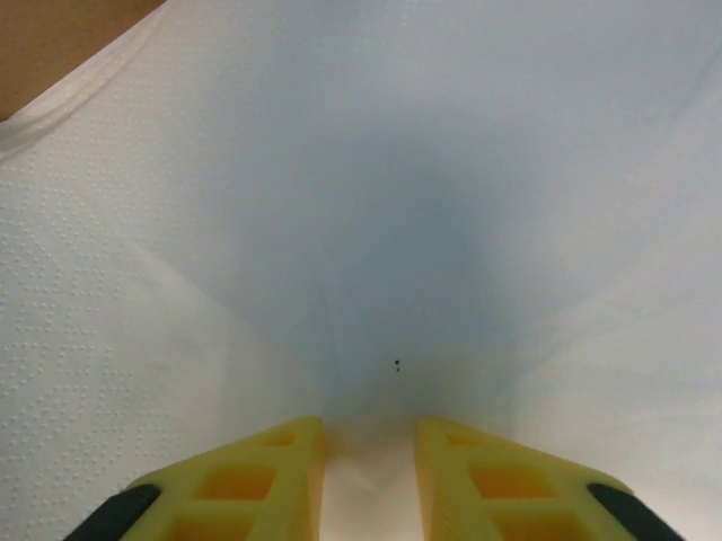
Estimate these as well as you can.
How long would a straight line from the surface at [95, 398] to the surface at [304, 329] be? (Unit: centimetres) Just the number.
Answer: 5.0
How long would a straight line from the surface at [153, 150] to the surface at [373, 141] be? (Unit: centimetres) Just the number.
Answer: 5.1
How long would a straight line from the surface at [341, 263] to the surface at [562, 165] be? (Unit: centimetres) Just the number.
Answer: 5.7
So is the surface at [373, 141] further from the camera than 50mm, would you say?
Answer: Yes.
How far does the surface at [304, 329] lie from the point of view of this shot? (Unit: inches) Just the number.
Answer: 4.0
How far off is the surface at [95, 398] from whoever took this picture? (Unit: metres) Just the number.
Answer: 0.100
